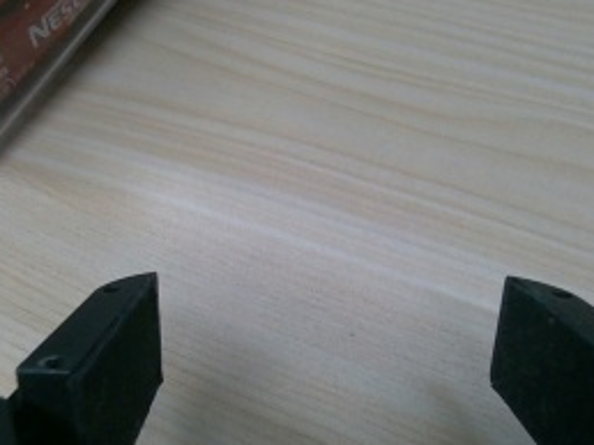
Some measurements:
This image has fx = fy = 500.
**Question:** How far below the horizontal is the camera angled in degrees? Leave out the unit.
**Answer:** 55

